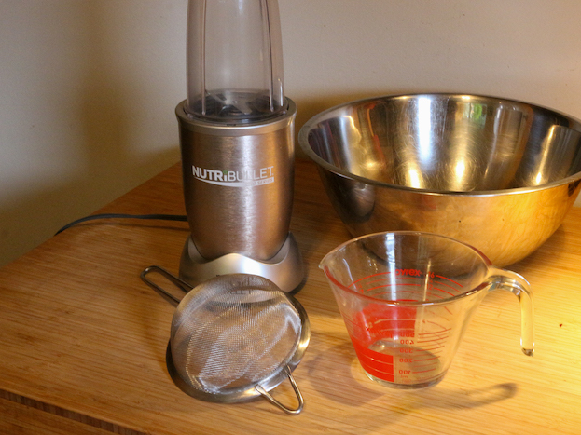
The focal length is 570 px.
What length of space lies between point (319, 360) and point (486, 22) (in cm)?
56

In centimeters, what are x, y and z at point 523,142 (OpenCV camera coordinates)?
(32, -10, 78)

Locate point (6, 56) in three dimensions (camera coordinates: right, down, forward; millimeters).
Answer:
(-579, -330, 1183)

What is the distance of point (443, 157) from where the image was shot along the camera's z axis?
821mm

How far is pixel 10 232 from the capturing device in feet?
4.35

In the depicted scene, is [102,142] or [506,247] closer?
[506,247]

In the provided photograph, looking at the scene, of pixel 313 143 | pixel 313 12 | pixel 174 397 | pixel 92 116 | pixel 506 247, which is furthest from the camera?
pixel 92 116

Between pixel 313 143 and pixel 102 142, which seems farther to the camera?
pixel 102 142

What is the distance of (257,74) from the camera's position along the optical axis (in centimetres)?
60

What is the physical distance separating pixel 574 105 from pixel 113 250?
67 centimetres

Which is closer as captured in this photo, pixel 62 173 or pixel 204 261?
pixel 204 261

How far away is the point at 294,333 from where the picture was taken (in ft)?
1.80

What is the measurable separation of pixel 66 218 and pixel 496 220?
3.38 feet

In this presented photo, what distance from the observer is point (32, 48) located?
1.17 m

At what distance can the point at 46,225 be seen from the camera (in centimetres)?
133

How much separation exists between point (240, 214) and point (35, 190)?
900mm

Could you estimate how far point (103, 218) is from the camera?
0.81 m

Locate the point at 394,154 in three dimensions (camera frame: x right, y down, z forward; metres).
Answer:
(0.15, -0.09, 0.82)

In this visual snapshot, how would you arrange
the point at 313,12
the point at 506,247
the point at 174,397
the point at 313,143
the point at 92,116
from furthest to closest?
1. the point at 92,116
2. the point at 313,12
3. the point at 313,143
4. the point at 506,247
5. the point at 174,397

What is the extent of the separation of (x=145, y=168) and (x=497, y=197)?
0.81 metres

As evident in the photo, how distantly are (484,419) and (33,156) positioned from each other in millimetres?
1117

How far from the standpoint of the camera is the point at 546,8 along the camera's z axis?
2.59ft

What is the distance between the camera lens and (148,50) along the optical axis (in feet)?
3.49
